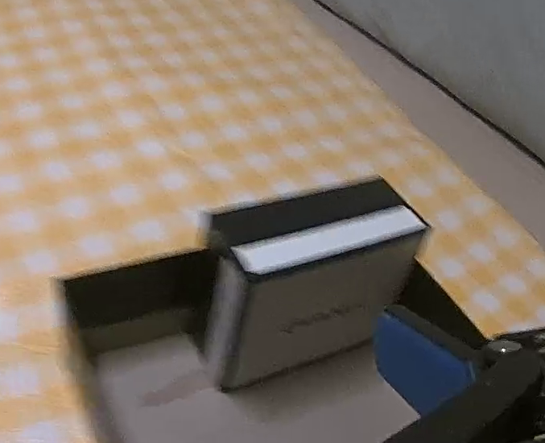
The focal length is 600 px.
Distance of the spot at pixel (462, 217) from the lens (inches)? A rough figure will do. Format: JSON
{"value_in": 20}

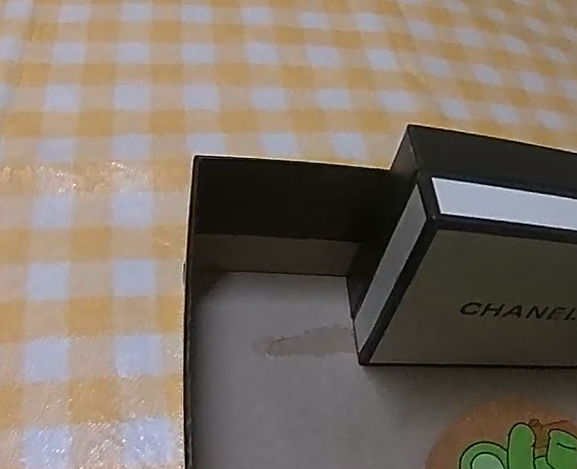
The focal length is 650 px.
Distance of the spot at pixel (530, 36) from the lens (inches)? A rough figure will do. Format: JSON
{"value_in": 19}

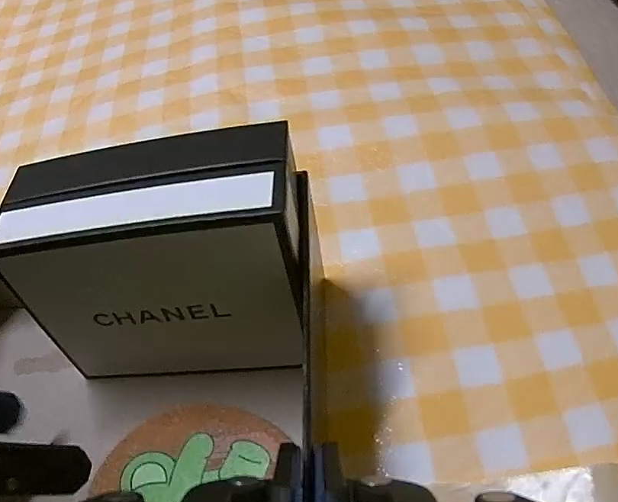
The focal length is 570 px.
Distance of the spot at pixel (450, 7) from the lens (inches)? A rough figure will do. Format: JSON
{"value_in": 17}

